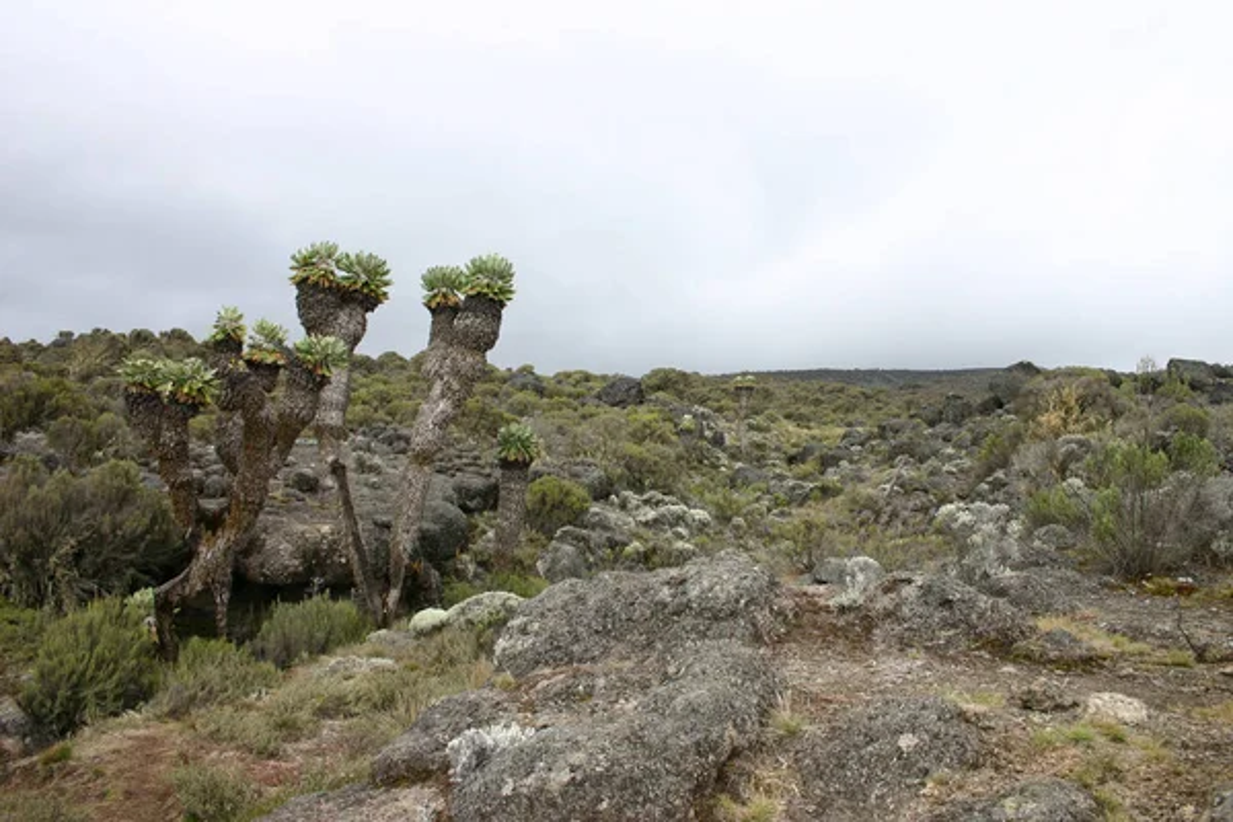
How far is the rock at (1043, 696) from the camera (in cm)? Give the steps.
Endpoints: (1015, 698), (1077, 698)
Actual size ≈ 35.0 cm
Size in the image = 1077 - 1015 = 62 px
Focal length ≈ 770 px
Depth = focal length * actual size / size in the image = 770 * 35.0 / 62 = 434.7 cm
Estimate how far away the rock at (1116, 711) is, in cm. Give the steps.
Endpoints: (1084, 701), (1149, 714)
Actual size ≈ 35.1 cm
Size in the image = sqrt((1149 - 1084)^2 + (714 - 701)^2) = 66 px
Depth = focal length * actual size / size in the image = 770 * 35.1 / 66 = 409.5 cm
